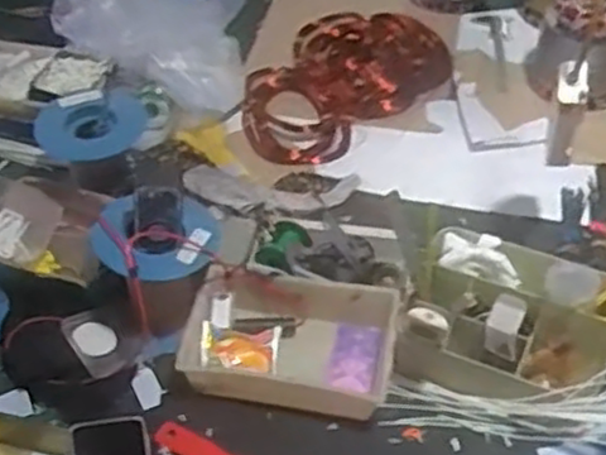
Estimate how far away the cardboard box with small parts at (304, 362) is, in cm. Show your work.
Opposite edges: (186, 323), (393, 358)
Physical size: about 25.3 cm
Apparent size = sqrt((393 - 186)^2 + (358 - 323)^2) = 210 px
Focal length: about 860 px
Depth = focal length * physical size / apparent size = 860 * 25.3 / 210 = 103.6 cm
